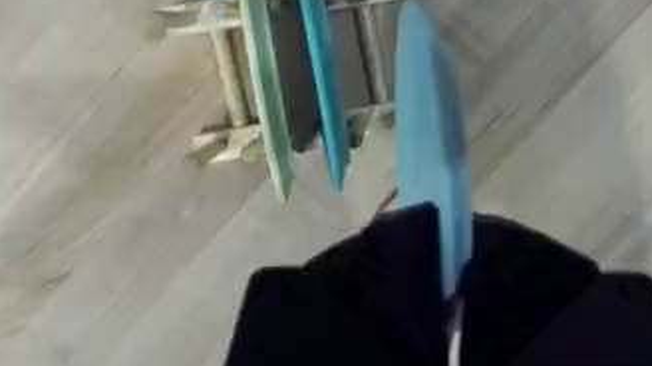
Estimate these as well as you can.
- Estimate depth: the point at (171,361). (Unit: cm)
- Roughly 44.4 cm.
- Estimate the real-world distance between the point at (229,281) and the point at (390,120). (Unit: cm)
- Roughly 13.1 cm.
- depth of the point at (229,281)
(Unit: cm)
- Roughly 43.1 cm.
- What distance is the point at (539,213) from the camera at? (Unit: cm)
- Roughly 40.7 cm.
